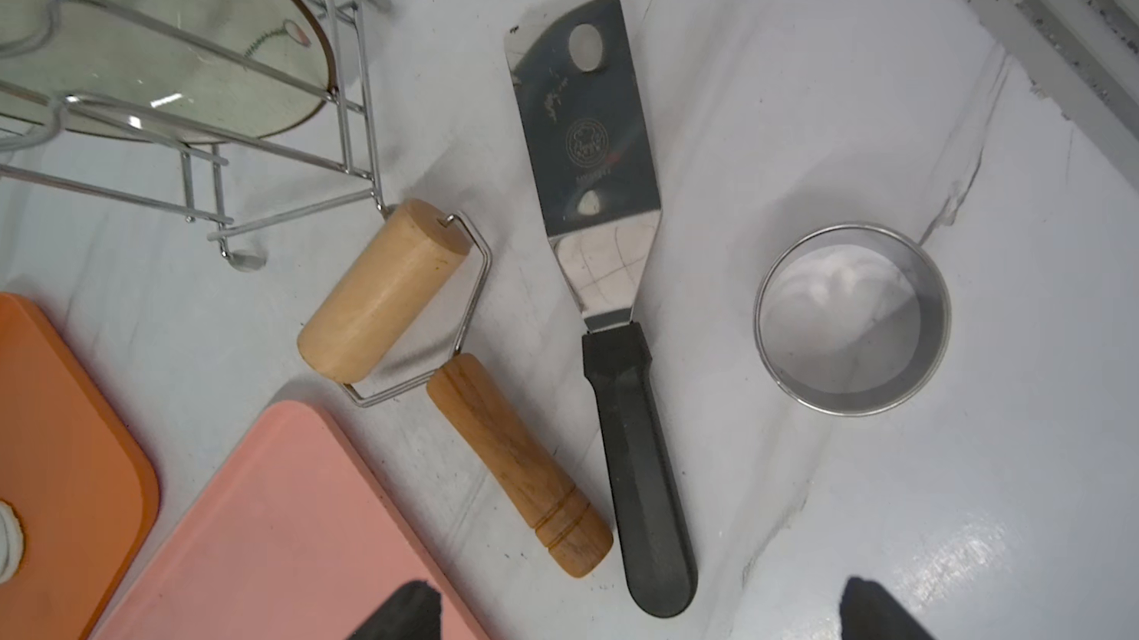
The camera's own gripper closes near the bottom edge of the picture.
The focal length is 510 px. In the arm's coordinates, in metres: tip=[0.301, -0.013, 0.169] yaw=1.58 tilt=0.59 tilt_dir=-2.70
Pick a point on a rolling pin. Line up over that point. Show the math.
Rolling pin: at (417, 250)
Where the gripper would land: (732, 455)
Error right in the picture ~ -0.147 m
Error up in the picture ~ 0.089 m
Picture right, in the arm's axes = (cos(yaw), sin(yaw)) = (cos(1.58), sin(1.58)) = (-0.009, 1.000)
Picture up, in the arm's axes = (-sin(yaw), cos(yaw)) = (-1.000, -0.009)
Move = error right * picture right + error up * picture up = -0.147 * (-0.009, 1.000) + 0.089 * (-1.000, -0.009) = (-0.088, -0.148) m
Target = tip + move = (0.301, -0.013) + (-0.088, -0.148) = (0.213, -0.161) m
Distance to move = sqrt((-0.088)**2 + (-0.148)**2) = 0.172 m
Lined up before the move (within 0.02 m)? 0.172 >= 0.02, so no
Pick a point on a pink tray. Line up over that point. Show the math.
Pink tray: at (294, 547)
Where the gripper would land: (732, 455)
Error right in the picture ~ -0.262 m
Error up in the picture ~ -0.068 m
Picture right, in the arm's axes = (cos(yaw), sin(yaw)) = (cos(1.58), sin(1.58)) = (-0.009, 1.000)
Picture up, in the arm's axes = (-sin(yaw), cos(yaw)) = (-1.000, -0.009)
Move = error right * picture right + error up * picture up = -0.262 * (-0.009, 1.000) + (-0.068) * (-1.000, -0.009) = (0.070, -0.261) m
Target = tip + move = (0.301, -0.013) + (0.070, -0.261) = (0.371, -0.274) m
Distance to move = sqrt(0.070**2 + (-0.261)**2) = 0.270 m
Lined up before the move (within 0.02 m)? 0.270 >= 0.02, so no
